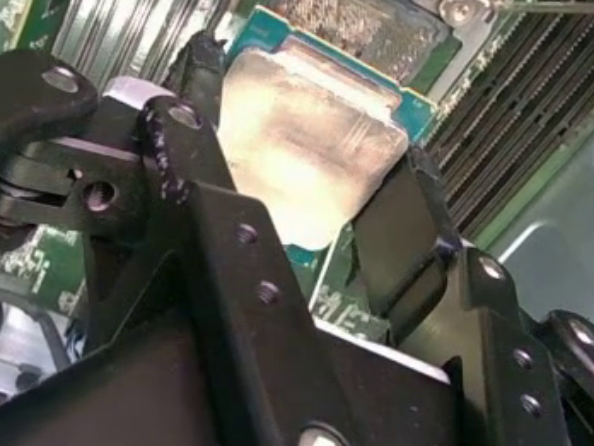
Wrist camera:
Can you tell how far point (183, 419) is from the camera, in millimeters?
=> around 68 millimeters
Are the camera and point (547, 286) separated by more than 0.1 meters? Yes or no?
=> yes
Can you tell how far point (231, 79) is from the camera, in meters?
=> around 0.133 meters
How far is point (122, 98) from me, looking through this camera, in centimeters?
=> around 11.6 centimeters
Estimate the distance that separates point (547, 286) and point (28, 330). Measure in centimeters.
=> around 21.1 centimeters
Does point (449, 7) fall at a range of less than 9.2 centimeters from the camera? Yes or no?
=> no
